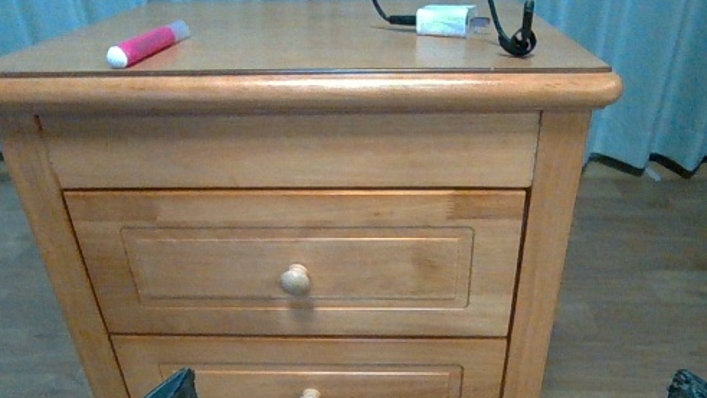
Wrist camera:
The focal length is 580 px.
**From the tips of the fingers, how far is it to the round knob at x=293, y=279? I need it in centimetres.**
About 37.9cm.

